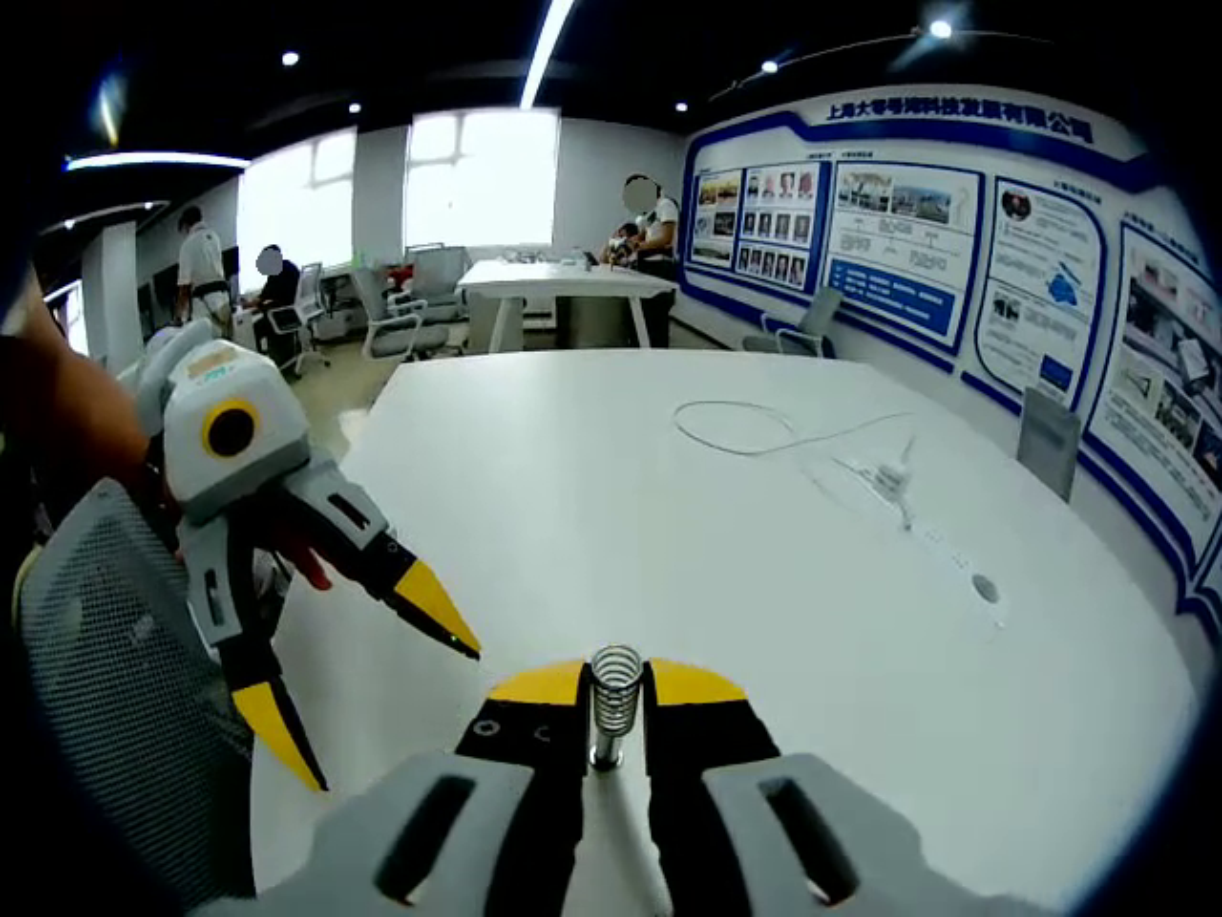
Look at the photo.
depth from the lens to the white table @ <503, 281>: 1.81 metres
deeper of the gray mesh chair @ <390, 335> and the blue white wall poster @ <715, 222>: the blue white wall poster
